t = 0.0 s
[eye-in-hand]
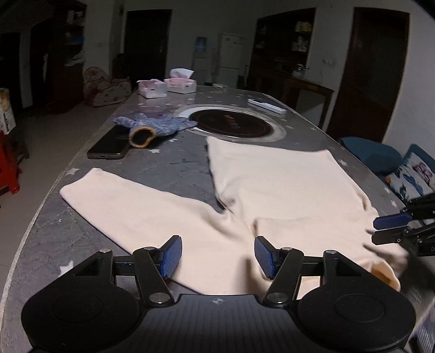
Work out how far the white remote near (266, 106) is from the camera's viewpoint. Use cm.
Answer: In this image, the depth of the white remote near (266, 106) is roughly 70.3 centimeters.
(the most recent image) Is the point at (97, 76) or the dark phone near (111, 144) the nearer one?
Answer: Of the point at (97, 76) and the dark phone near (111, 144), the camera is closer to the dark phone near (111, 144).
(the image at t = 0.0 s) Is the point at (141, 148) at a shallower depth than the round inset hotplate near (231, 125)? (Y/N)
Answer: Y.
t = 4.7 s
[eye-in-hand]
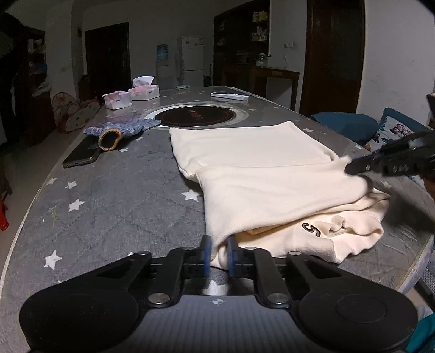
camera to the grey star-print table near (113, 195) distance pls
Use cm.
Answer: The camera's distance to the grey star-print table near (113, 195) comes out to 23.8 centimeters.
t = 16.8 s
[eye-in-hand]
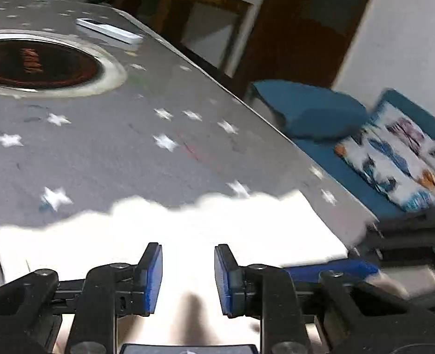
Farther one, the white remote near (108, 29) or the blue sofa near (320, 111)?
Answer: Checking the white remote near (108, 29) against the blue sofa near (320, 111), the farther from the camera turns out to be the blue sofa.
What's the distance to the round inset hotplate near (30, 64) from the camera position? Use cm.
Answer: The z-distance from the camera to the round inset hotplate near (30, 64) is 43.8 centimeters.
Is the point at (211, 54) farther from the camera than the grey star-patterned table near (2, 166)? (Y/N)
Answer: Y.
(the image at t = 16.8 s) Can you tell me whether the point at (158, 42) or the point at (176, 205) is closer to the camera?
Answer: For the point at (158, 42) versus the point at (176, 205), closer to the camera is the point at (176, 205).
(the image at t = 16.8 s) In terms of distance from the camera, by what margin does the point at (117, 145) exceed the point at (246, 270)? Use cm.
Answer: The front-to-back separation from the point at (246, 270) back to the point at (117, 145) is 21.5 centimeters.
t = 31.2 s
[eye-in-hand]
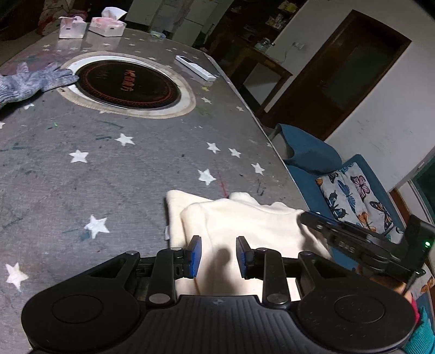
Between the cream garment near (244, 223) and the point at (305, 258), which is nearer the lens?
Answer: In this photo, of the point at (305, 258) and the cream garment near (244, 223), the one closer to the camera is the point at (305, 258).
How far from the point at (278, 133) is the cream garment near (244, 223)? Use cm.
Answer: The direct distance between the cream garment near (244, 223) and the point at (278, 133) works out to 111.3 centimeters.
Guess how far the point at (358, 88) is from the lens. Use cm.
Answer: The point at (358, 88) has a depth from the camera of 147.9 centimeters.
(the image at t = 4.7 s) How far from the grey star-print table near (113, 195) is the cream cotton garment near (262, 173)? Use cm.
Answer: In the real scene, the cream cotton garment near (262, 173) and the grey star-print table near (113, 195) are separated by 18.7 centimeters, point to point.
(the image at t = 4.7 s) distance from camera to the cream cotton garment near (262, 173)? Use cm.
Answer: The depth of the cream cotton garment near (262, 173) is 23.4 centimeters.
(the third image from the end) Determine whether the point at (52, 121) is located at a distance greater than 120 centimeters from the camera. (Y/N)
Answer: Y.
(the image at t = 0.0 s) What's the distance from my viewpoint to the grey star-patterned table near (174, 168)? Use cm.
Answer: The depth at the grey star-patterned table near (174, 168) is 30.4 centimeters.
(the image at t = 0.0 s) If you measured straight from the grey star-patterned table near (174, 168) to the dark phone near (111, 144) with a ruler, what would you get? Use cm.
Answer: The real-world distance between the grey star-patterned table near (174, 168) and the dark phone near (111, 144) is approximately 14.3 centimeters.
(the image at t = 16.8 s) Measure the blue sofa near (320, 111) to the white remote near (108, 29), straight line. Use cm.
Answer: A string stretched from the blue sofa near (320, 111) to the white remote near (108, 29) would measure 97.1 centimeters.
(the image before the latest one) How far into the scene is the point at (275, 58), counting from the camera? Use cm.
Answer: Relative to the camera, the point at (275, 58) sits at a depth of 254.0 centimeters.
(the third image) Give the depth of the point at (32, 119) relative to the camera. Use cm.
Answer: Measured from the camera, the point at (32, 119) is 31.5 centimeters away.
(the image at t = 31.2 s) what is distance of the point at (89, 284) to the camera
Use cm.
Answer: The camera's distance to the point at (89, 284) comes out to 6.0 centimeters.
